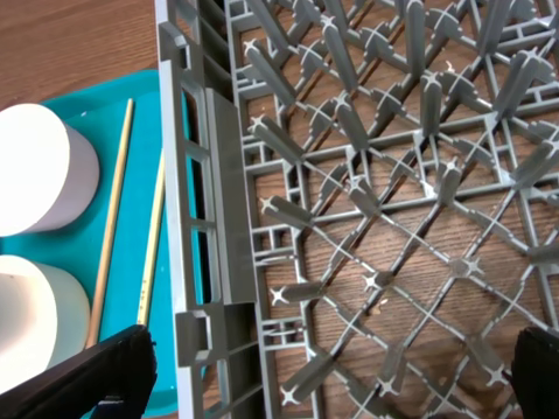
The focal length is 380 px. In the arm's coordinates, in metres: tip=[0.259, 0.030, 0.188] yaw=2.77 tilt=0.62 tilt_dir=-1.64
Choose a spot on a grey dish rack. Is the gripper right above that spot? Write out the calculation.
Grey dish rack: at (228, 146)
Where the gripper would land: (387, 297)
Offset right in the picture: about -0.117 m
Offset up in the picture: about 0.113 m
Picture right, in the arm's axes = (cos(yaw), sin(yaw)) = (cos(2.77), sin(2.77)) = (-0.932, 0.363)
Picture up, in the arm's axes = (-sin(yaw), cos(yaw)) = (-0.363, -0.932)
Move = offset right * picture right + offset up * picture up = -0.117 * (-0.932, 0.363) + 0.113 * (-0.363, -0.932) = (0.068, -0.148) m
New position = tip + move = (0.259, 0.030) + (0.068, -0.148) = (0.327, -0.118) m
Distance to move = sqrt(0.068^2 + (-0.148)^2) = 0.163 m
Lined up (within 0.02 m)? 0.163 >= 0.02, so no
